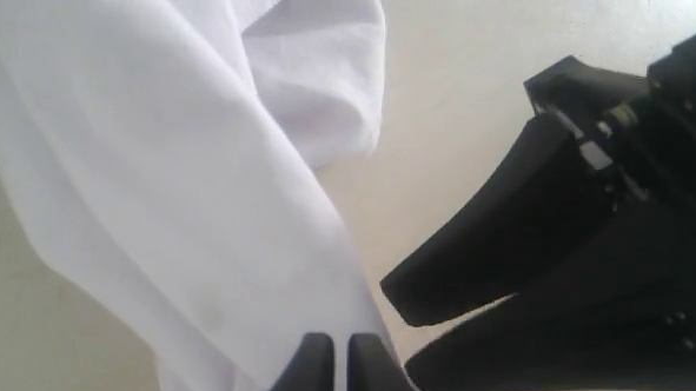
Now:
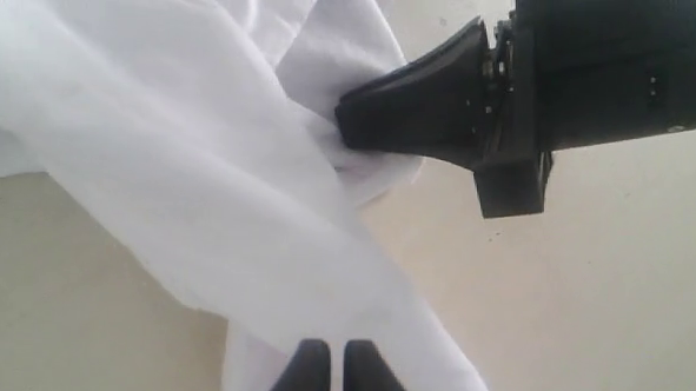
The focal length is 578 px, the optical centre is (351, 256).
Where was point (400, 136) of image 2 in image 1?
moved
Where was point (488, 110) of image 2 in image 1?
moved
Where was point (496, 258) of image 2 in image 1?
hidden
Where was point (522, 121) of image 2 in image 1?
moved
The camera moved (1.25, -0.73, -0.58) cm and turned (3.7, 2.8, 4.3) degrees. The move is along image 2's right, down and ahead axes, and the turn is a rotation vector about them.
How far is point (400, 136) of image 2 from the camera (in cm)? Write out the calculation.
Match in image 1: it moved, so can't triangulate
Estimated depth ≈ 23.5 cm
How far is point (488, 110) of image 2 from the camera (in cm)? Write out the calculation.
Match in image 1: it moved, so can't triangulate
Estimated depth ≈ 21.2 cm
